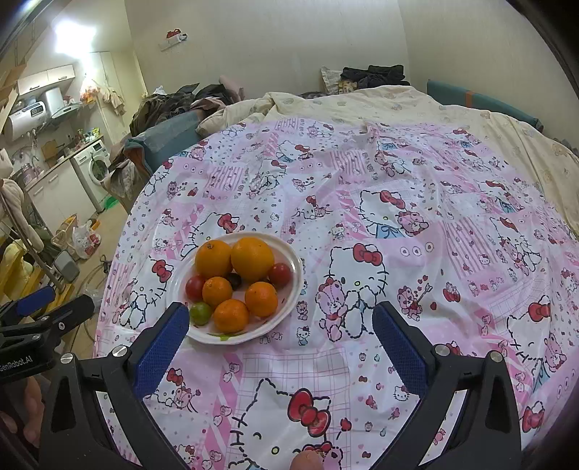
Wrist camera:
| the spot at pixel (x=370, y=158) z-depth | 48 cm |
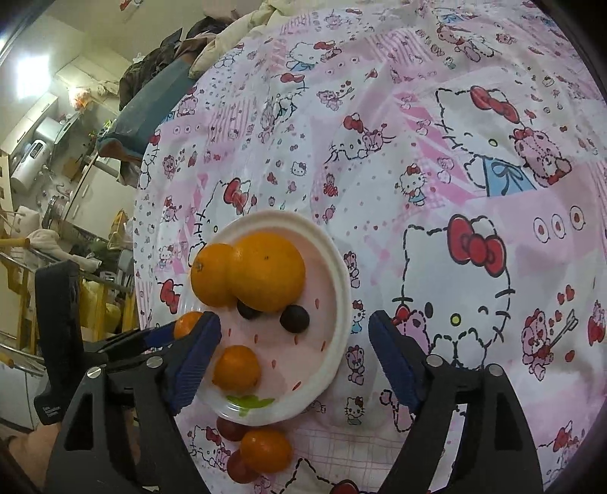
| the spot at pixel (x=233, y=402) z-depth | 17 cm |
